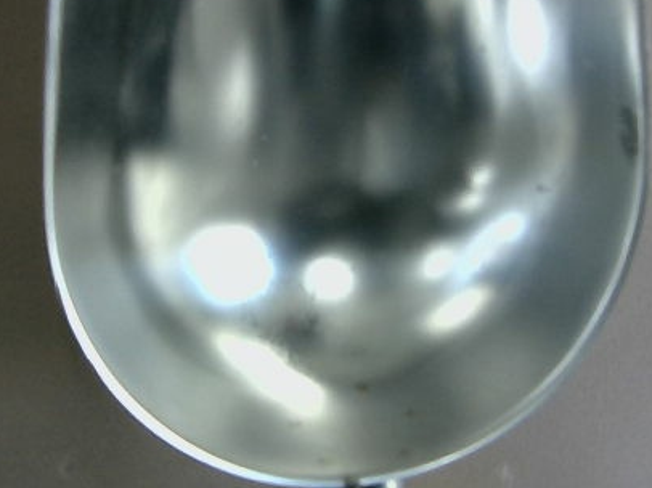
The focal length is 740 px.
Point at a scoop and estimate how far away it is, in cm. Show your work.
Location: (346, 92)
Opposite edges: (45, 154), (643, 154)
Span in pixels = 643 - 45 = 598 px
Real span ≈ 12.1 cm
Depth = focal length * real span / span in pixels = 740 * 12.1 / 598 = 15.0 cm
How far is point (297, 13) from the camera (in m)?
0.14
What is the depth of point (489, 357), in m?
0.14
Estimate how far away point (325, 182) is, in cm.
14.9
